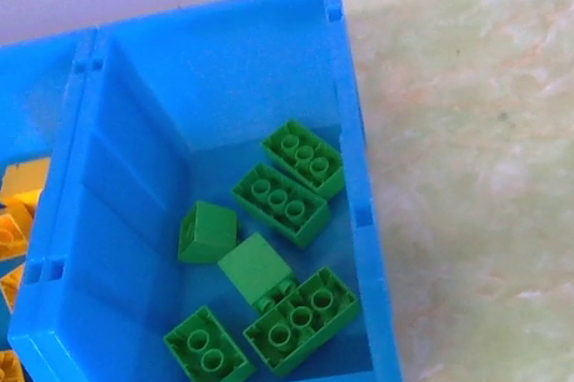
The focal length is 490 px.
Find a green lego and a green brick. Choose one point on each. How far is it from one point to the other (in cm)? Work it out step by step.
Green lego: pixel (321, 306), depth ≈ 29.8 cm
Green brick: pixel (272, 197), depth ≈ 32.6 cm
Offset in the image plane ≈ 7.9 cm
Depth offset = 32.6 - 29.8 = 2.8 cm
Total distance = √(offset in the image plane² + depth offset²) = √(7.9² + 2.8²) = 8.4 cm
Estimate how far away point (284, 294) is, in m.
0.290
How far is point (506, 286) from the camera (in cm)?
30.2
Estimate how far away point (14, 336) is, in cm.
20.5
